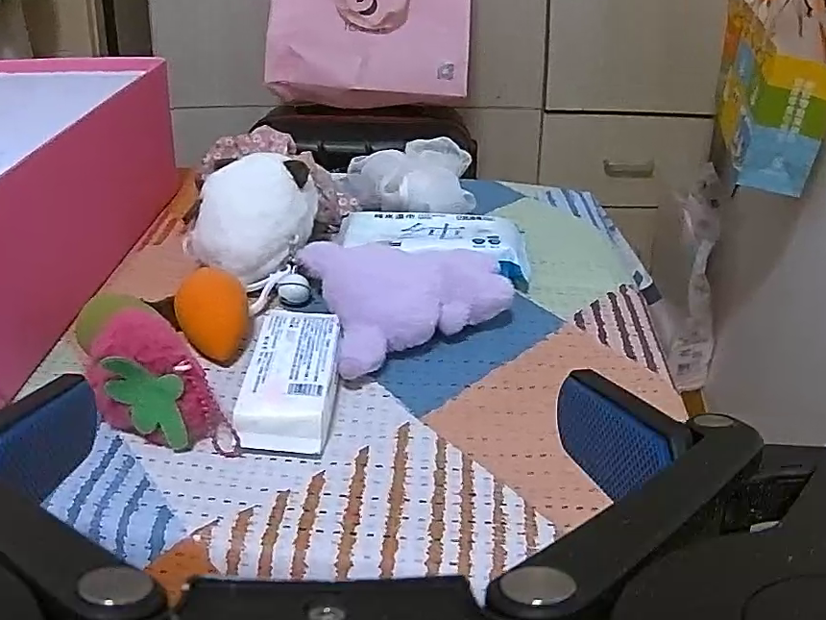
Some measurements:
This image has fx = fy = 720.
**Determine whether the white tissue pack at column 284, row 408 must move left or right to become horizontally centred in the image.
[A] left
[B] right**
B

**If the lilac plush animal were picked up and set down at the orange plush ball, which way would it have moved across the image: left or right?
[A] left
[B] right**
A

**Looking at the gripper camera image, is the white tissue pack wider than 29 mm?
[A] Yes
[B] No**
A

**Could you check if the lilac plush animal is to the left or right of the white round plush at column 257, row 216 in this image?
[A] right
[B] left**
A

**Up or down: where is the white round plush in the image relative to the white tissue pack?
[A] down
[B] up**
B

**To get to the orange plush ball, what vertical direction in the photo does the white tissue pack need to move in?
[A] up
[B] down**
A

